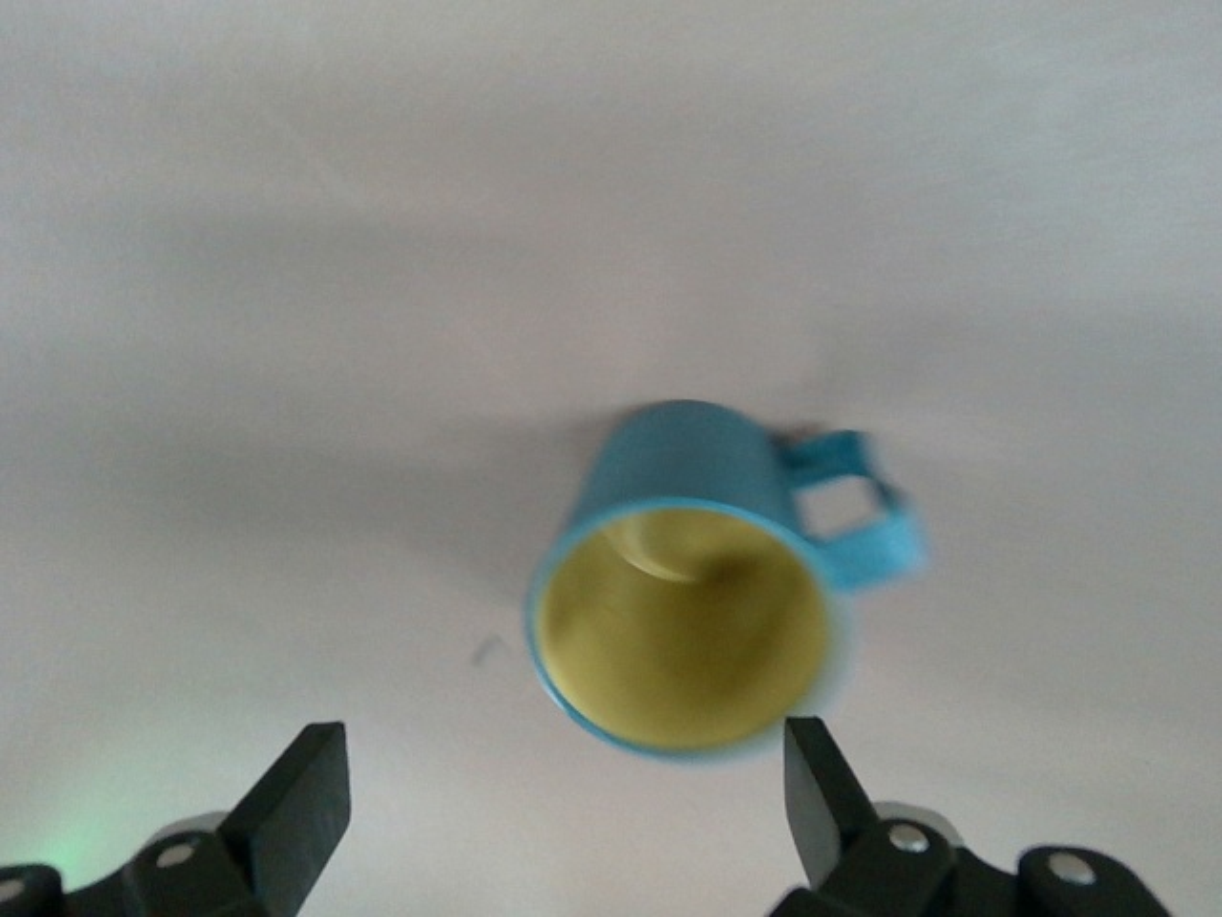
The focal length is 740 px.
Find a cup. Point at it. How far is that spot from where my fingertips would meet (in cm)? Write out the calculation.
Where the fingertips would meet: at (567, 730), depth ≈ 16.4 cm
Cup: at (690, 621), depth ≈ 25.8 cm
Ahead = object depth − fingertip depth = 25.8 − 16.4 = 9.4 cm
Right of the fingertips ≈ 3.7 cm
Down from the fingertips ≈ -0.4 cm
Straight-line distance = √(ahead² + right² + down²) = √(9.4² + 3.7² + (-0.4)²) = 10.1 cm
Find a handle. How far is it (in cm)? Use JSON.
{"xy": [867, 554], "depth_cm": 24.8}
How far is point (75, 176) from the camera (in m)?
0.260
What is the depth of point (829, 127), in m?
0.227
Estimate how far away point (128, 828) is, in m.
0.375
